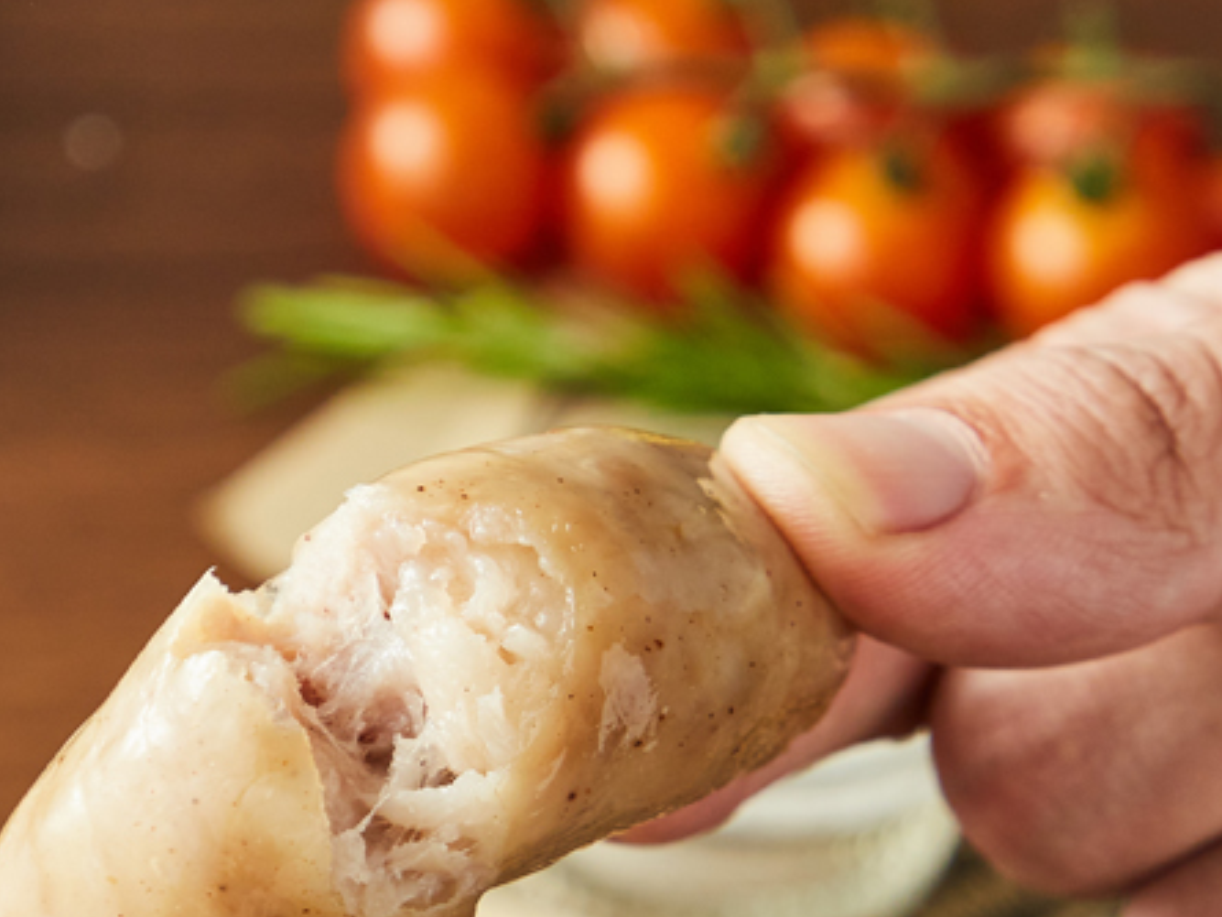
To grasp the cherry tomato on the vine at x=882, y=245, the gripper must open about 3.3 cm.
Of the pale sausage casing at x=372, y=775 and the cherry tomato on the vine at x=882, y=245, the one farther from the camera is the cherry tomato on the vine.
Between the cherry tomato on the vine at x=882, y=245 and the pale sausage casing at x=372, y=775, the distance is 26.0 cm.
